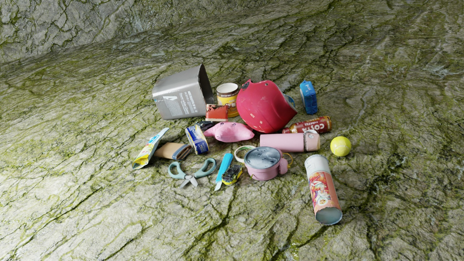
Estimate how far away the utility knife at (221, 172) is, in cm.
109.3
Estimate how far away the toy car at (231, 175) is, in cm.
106.1
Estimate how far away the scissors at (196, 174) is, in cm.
112.4
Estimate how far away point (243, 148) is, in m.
1.151
